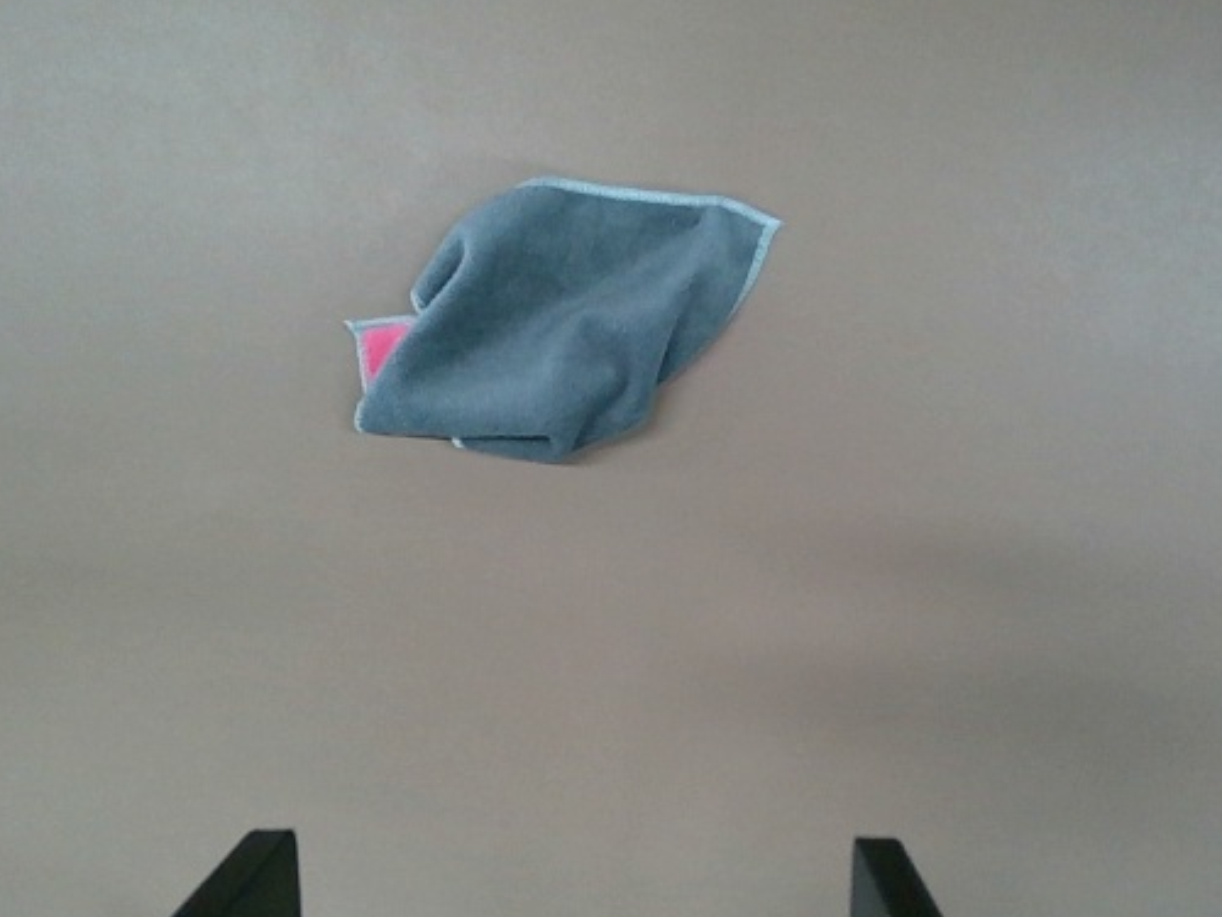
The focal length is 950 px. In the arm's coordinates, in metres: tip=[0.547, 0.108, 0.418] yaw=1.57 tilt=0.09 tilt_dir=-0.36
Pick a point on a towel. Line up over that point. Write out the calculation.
Towel: pixel (563, 319)
Spot straight below the gripper: (643, 471)
Gap right in the picture ≈ -0.044 m
Gap up in the picture ≈ 0.093 m
Picture right, in the arm's axes = (cos(yaw), sin(yaw)) = (cos(1.57), sin(1.57)) = (0.001, 1.000)
Picture up, in the arm's axes = (-sin(yaw), cos(yaw)) = (-1.000, 0.001)
Move = gap right × picture right + gap up × picture up = -0.044 × (0.001, 1.000) + 0.093 × (-1.000, 0.001) = (-0.093, -0.044) m
Goal = tip + move = (0.547, 0.108) + (-0.093, -0.044) = (0.454, 0.064) m
Distance to move = √((-0.093)² + (-0.044)²) = 0.103 m
Lined up before the move (within 0.02 m)? 0.103 ≥ 0.02, so no
